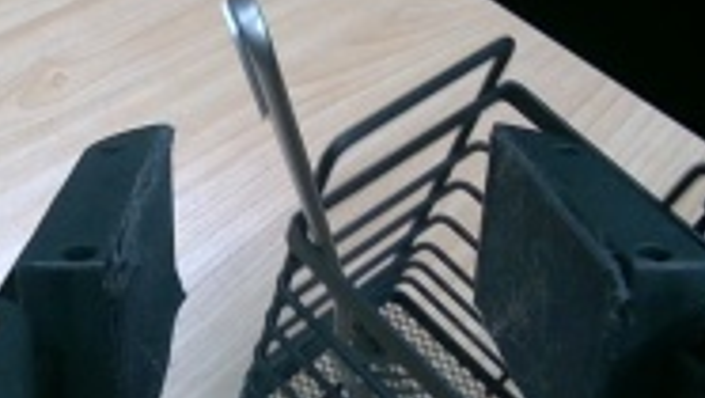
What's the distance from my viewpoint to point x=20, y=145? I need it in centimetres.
33.0 centimeters.

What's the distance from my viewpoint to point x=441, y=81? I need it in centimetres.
18.7 centimeters.

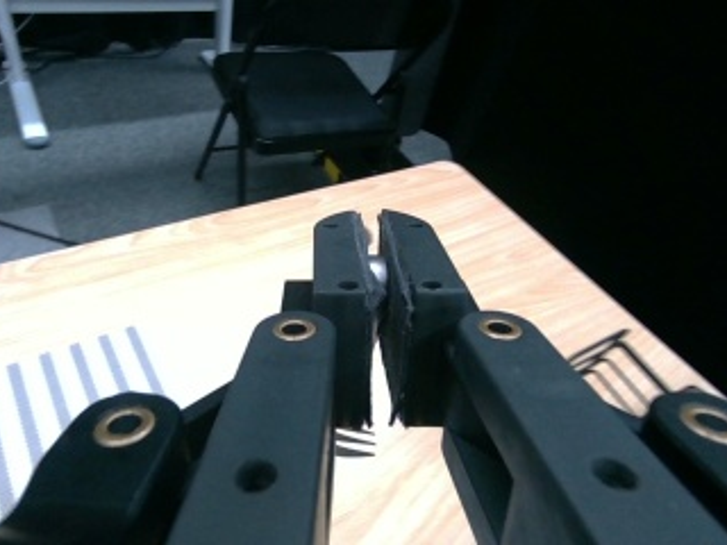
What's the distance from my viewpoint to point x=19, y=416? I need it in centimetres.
34.9 centimeters.

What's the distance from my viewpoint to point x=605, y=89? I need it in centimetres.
120.8 centimeters.

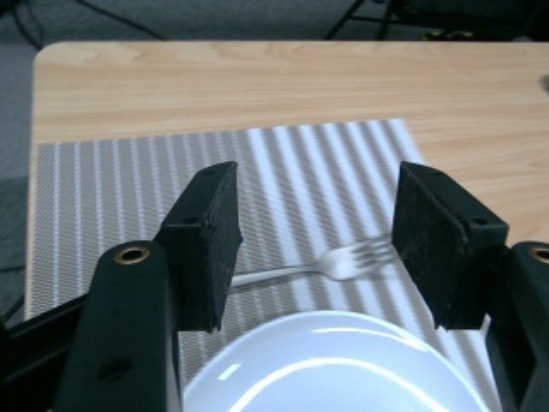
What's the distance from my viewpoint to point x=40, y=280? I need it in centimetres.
23.1 centimeters.

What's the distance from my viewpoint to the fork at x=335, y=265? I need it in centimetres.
26.4 centimeters.

